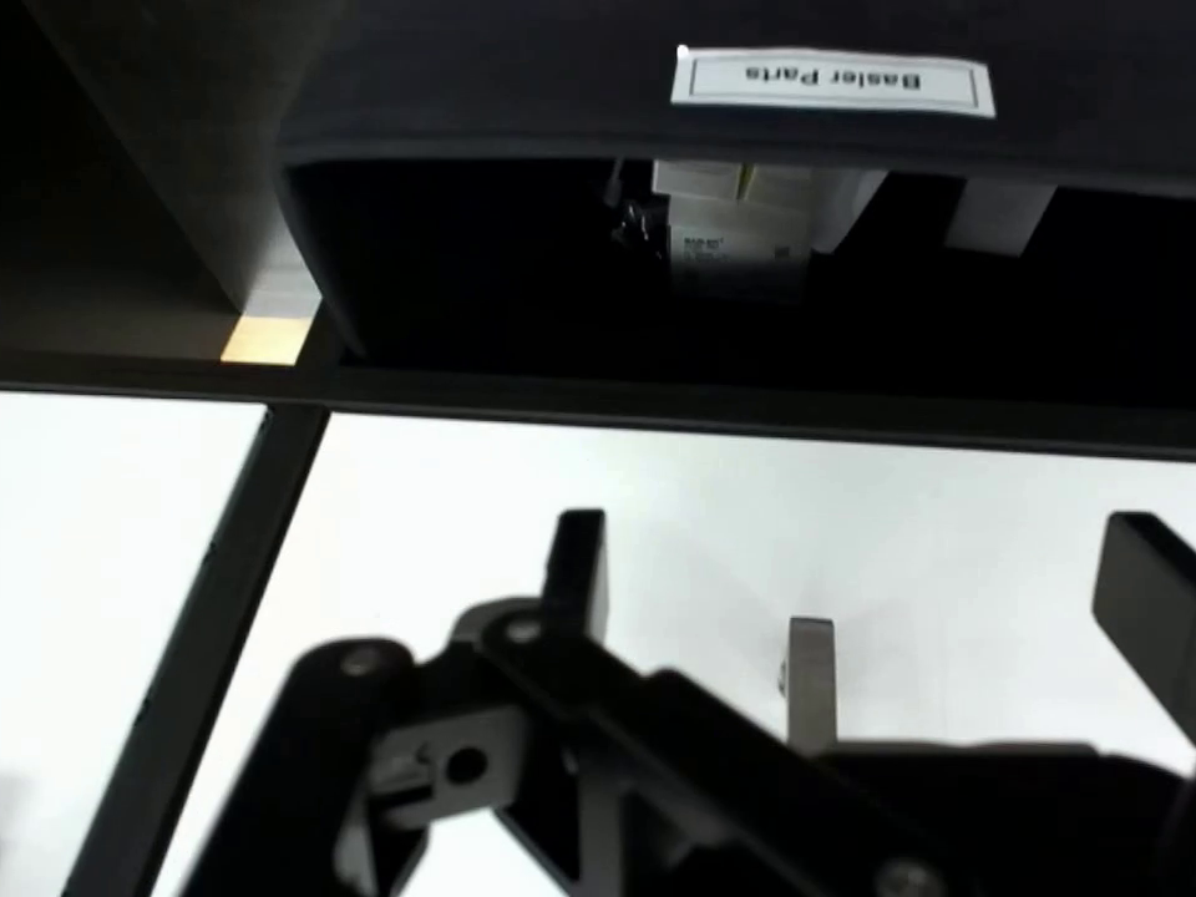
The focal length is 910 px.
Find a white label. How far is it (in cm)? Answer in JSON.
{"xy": [792, 79], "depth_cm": 25.7}
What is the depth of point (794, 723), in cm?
21.8
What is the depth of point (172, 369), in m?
0.323
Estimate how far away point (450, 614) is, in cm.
27.2
